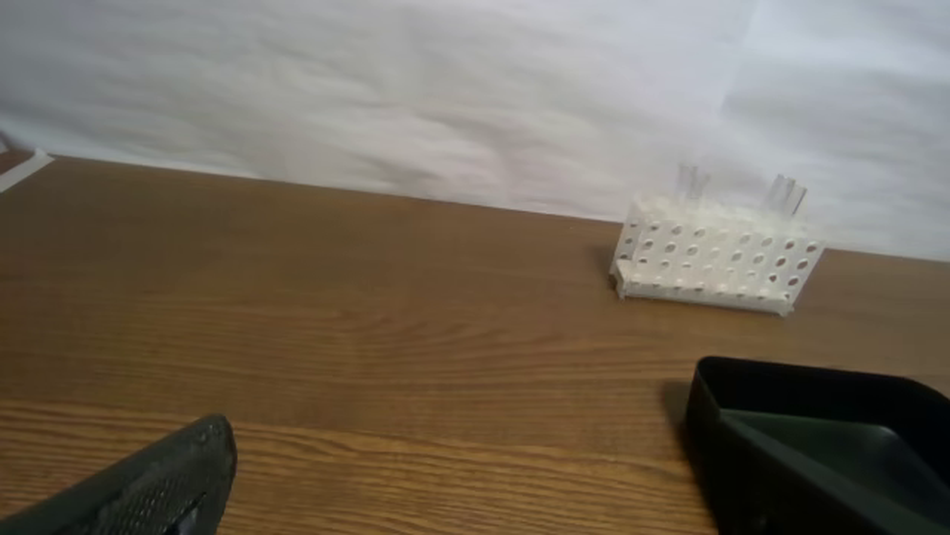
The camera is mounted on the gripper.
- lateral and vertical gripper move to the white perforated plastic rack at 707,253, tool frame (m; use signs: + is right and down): 0.212, 0.120
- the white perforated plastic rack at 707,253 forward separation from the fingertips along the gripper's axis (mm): 365
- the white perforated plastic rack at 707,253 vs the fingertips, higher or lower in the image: higher
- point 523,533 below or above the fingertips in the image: below
